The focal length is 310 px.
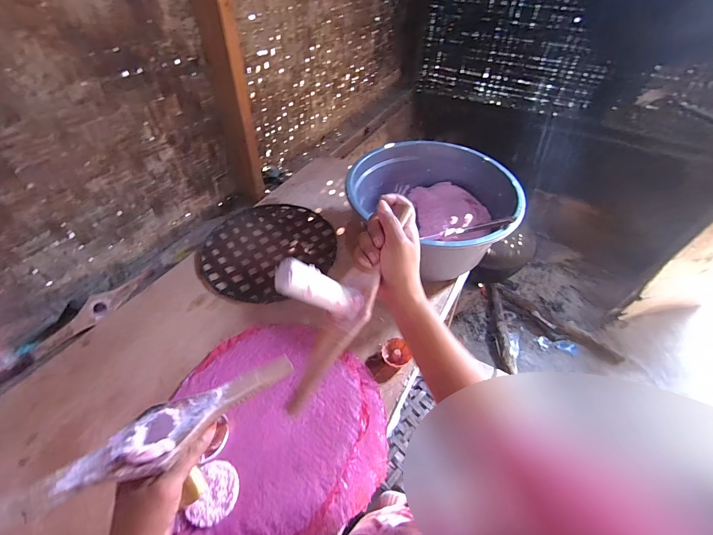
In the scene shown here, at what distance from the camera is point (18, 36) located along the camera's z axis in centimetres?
54.5

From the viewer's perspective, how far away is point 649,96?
1.474 meters

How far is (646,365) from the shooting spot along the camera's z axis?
1633mm

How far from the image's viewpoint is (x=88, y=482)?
25.3 cm

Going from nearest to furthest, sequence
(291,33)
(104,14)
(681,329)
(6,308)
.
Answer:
(104,14) → (6,308) → (291,33) → (681,329)

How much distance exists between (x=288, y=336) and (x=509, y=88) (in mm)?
1866

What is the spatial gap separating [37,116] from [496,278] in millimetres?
1952

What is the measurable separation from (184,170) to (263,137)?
1.063 feet

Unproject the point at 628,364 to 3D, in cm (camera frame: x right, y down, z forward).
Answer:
(143.5, 51.2, 164.7)

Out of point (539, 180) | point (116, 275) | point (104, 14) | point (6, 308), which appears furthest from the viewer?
point (539, 180)

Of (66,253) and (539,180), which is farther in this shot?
(539,180)

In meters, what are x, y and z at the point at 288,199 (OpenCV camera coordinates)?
(-0.218, -0.220, 1.006)

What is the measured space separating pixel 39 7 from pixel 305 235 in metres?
0.648

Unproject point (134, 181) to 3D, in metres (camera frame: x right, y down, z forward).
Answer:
(-0.584, -0.225, 0.824)

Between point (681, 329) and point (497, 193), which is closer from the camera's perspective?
point (497, 193)

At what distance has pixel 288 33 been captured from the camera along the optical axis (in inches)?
40.02

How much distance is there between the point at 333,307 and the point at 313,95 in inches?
46.85

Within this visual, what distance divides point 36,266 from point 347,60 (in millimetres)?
1293

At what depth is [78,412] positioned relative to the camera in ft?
1.887

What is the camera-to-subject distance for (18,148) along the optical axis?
60.9cm

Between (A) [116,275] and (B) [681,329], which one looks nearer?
(A) [116,275]

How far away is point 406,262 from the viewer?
1.202 ft

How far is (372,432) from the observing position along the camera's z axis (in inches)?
21.71
